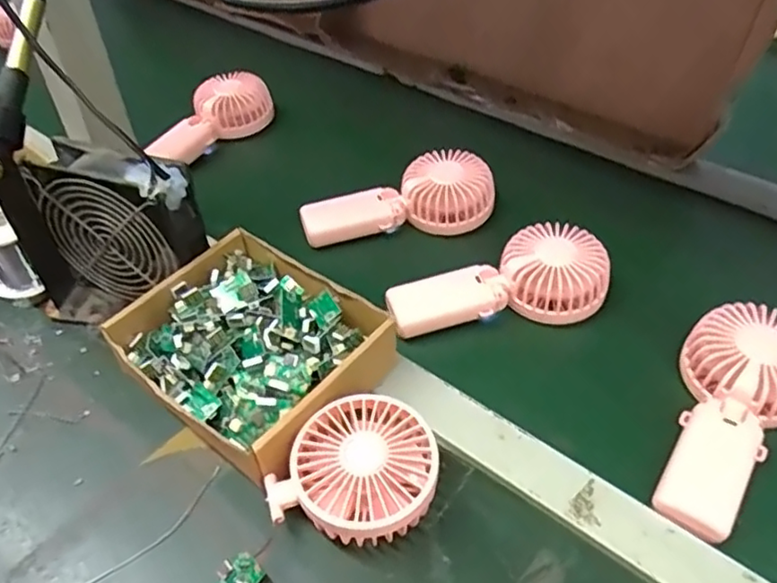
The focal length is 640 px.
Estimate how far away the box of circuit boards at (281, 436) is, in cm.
46.5
